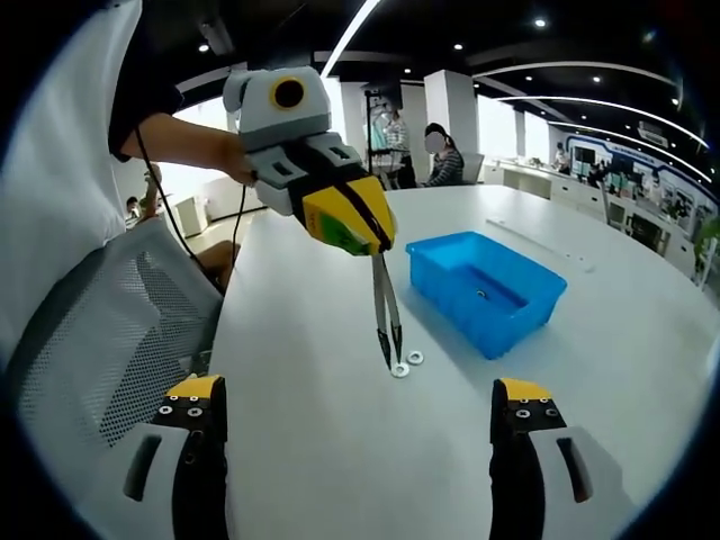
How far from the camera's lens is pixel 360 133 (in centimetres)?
388.6

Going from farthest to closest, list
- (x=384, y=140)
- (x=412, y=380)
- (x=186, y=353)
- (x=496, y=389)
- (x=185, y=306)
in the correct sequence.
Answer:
(x=384, y=140) → (x=185, y=306) → (x=186, y=353) → (x=412, y=380) → (x=496, y=389)

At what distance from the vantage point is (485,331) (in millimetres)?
181

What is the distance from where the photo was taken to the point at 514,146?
4.243m

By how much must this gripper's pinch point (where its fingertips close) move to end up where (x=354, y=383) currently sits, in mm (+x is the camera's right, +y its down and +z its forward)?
(-9, 27, 54)

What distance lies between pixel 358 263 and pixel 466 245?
0.164 metres

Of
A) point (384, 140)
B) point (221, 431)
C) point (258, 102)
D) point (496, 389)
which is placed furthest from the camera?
point (384, 140)

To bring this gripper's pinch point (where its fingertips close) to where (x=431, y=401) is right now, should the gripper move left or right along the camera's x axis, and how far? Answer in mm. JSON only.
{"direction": "right", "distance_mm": 49}

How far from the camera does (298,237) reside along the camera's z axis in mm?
491

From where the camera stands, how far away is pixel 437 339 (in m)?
0.214

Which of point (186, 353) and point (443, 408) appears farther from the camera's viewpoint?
point (186, 353)

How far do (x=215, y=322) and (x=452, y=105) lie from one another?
184.66 inches

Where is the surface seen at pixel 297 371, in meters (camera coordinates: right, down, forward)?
(-0.056, 0.086, 0.192)

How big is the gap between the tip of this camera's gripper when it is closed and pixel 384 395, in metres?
0.054

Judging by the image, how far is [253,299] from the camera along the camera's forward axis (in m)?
0.295

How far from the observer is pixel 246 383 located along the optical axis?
178 mm

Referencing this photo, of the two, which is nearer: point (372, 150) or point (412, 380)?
point (412, 380)

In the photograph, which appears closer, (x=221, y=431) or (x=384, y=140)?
(x=221, y=431)

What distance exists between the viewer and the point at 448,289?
0.225 meters

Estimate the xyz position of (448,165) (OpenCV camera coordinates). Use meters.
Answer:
(0.790, -0.988, 1.902)

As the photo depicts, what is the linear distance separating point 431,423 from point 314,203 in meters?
0.163

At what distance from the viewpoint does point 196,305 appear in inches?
10.21

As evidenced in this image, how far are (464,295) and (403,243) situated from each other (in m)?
0.233

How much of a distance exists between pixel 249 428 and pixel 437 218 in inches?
21.47

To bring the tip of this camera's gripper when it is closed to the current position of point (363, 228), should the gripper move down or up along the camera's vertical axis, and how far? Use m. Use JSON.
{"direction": "up", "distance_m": 0.084}

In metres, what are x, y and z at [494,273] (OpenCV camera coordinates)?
(0.179, -0.001, 0.285)

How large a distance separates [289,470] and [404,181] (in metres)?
2.699
